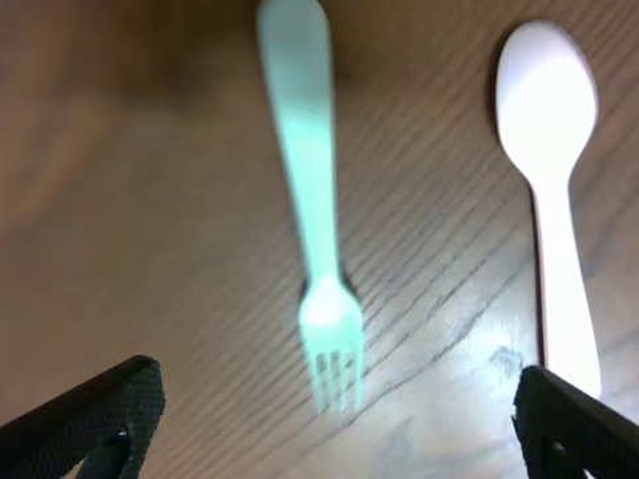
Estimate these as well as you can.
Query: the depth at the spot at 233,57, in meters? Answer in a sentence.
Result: From the viewpoint of this photo, the spot at 233,57 is 0.154 m away.
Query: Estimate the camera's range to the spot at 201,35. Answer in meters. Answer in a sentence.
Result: From the lens, the spot at 201,35 is about 0.153 m away.
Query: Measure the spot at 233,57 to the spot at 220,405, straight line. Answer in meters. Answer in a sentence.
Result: The direct distance between the spot at 233,57 and the spot at 220,405 works out to 0.151 m.
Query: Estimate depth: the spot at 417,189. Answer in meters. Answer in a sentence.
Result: The distance between the lens and the spot at 417,189 is 0.166 m.
